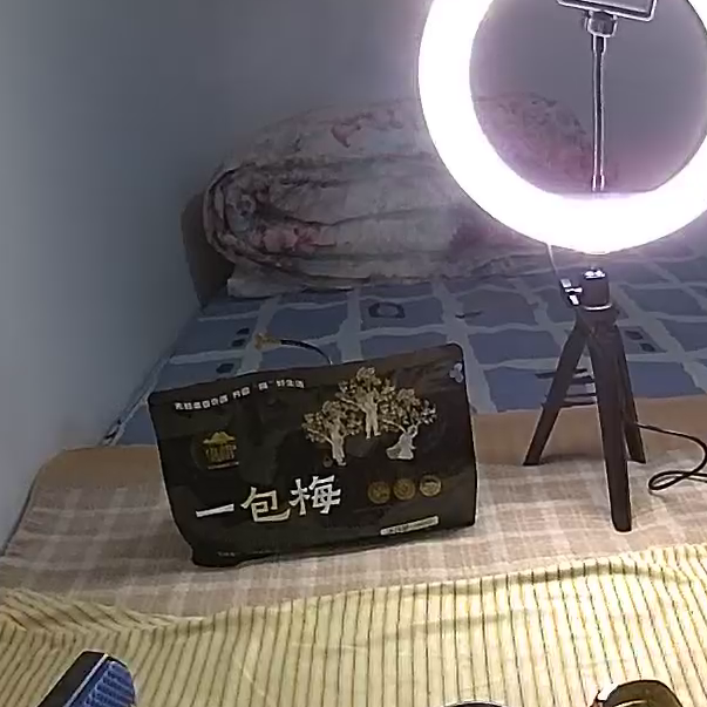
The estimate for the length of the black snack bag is 23.7 cm.
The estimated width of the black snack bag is 14.1 cm.
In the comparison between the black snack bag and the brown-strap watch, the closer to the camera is the brown-strap watch.
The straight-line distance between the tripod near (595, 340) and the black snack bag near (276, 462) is 26.5 cm.
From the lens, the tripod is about 55.7 cm away.
